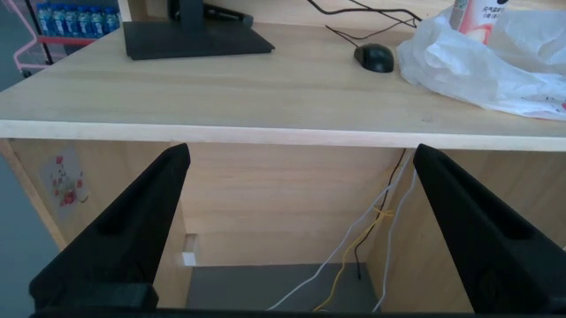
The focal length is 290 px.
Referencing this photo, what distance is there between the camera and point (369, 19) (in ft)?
2.153

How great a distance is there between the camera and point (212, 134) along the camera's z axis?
0.882 ft

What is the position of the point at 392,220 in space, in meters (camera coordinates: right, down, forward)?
(0.364, 0.181, 0.996)

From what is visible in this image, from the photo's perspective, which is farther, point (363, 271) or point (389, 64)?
point (363, 271)

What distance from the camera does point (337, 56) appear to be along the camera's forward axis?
1.632ft

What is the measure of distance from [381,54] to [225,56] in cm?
24.3

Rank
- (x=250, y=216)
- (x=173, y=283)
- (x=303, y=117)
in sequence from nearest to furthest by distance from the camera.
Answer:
(x=303, y=117) < (x=173, y=283) < (x=250, y=216)

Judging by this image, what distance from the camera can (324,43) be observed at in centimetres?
55.2

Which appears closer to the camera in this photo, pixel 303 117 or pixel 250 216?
pixel 303 117

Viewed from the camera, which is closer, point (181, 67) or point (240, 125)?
point (240, 125)

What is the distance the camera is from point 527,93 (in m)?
0.294

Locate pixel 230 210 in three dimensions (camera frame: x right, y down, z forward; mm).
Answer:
(-189, 149, 998)

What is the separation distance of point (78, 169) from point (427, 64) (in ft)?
1.665

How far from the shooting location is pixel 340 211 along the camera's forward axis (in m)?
1.037

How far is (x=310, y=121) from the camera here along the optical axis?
29.0 cm

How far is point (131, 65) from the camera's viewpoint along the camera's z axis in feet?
1.271

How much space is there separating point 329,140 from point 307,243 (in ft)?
3.010

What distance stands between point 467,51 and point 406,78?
0.110m

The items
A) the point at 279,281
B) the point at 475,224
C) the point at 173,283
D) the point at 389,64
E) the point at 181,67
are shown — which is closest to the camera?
the point at 475,224

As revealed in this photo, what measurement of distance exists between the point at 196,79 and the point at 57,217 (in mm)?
286

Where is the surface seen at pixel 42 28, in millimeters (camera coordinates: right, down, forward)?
(-1289, -740, 1519)

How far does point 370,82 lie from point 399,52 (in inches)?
2.73

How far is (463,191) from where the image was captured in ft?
0.332
